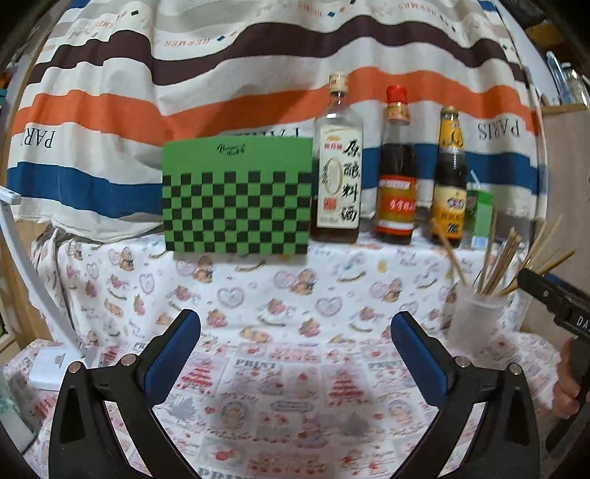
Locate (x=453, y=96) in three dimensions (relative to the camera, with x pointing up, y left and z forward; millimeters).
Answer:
(281, -299, 275)

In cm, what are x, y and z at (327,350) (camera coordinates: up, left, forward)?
(-15.1, -4.9, 30.1)

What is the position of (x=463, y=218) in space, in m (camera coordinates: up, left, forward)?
(0.046, -0.284, 0.300)

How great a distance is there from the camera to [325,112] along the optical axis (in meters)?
0.276

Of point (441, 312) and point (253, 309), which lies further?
point (441, 312)

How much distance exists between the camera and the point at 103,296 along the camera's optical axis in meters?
0.283

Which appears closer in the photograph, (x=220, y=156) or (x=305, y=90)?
(x=220, y=156)

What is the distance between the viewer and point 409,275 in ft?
0.984

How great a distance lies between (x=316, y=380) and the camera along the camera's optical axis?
0.240 meters

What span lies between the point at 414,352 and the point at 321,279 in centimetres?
21.5

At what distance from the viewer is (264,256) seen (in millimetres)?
279

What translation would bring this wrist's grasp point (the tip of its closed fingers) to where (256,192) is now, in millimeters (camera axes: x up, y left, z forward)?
(93, 39, 107)

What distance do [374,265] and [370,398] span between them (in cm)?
17.3

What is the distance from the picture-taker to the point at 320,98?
13.32 inches

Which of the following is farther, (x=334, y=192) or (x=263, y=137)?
(x=334, y=192)

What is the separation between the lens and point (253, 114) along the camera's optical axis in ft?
1.051

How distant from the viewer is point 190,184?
23.0 centimetres

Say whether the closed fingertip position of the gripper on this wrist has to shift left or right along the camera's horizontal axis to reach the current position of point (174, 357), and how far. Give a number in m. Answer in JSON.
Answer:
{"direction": "left", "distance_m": 0.049}

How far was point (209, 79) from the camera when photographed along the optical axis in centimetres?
24.6

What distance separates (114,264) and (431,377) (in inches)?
15.31

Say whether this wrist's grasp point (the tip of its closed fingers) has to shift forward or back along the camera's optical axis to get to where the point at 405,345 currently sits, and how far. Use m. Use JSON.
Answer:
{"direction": "back", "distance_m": 0.043}

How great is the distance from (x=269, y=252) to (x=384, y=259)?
15.6 centimetres

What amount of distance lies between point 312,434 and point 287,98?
0.461m

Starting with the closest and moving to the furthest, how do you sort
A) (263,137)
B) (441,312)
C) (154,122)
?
(263,137), (154,122), (441,312)

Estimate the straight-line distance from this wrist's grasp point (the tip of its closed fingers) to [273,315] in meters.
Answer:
0.184

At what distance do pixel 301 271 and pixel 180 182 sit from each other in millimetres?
184

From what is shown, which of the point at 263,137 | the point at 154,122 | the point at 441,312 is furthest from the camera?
the point at 441,312
